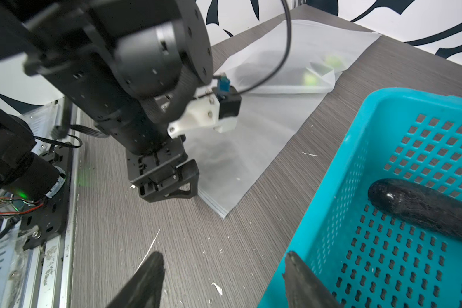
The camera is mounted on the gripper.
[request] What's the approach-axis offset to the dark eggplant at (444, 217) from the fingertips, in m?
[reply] 0.081m
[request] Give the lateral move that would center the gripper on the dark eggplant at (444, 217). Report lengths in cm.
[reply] 20.7cm right
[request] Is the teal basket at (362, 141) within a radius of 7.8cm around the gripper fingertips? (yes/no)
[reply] No
